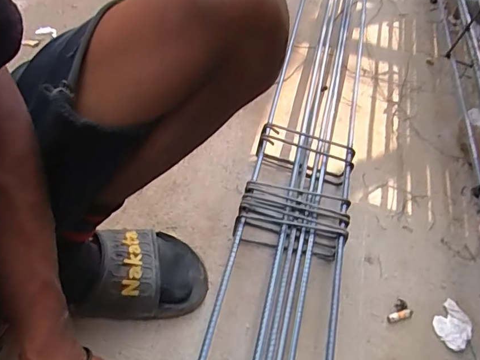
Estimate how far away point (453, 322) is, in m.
0.549
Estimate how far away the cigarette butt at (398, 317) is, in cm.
55.6
